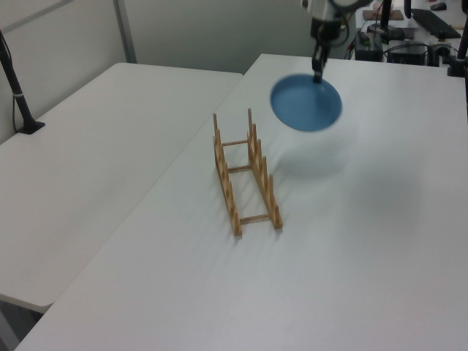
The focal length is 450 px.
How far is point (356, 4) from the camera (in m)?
0.957
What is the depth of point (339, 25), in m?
1.130
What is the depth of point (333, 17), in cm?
109.7
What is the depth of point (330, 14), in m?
1.091
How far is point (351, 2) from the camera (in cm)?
95.5
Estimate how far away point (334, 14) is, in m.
1.091
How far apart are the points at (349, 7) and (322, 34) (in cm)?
16.6
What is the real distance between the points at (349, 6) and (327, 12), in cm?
13.1
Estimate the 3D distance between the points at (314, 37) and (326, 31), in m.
0.036
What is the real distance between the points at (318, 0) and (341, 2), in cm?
13.5
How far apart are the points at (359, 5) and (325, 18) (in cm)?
15.0
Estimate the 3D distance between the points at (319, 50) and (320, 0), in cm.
12.6
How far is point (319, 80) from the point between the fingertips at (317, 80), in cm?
2.0
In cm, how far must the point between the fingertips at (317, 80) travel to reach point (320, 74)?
2.8
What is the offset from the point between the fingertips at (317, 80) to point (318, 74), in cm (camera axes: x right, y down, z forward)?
-0.3, -1.2, -2.8
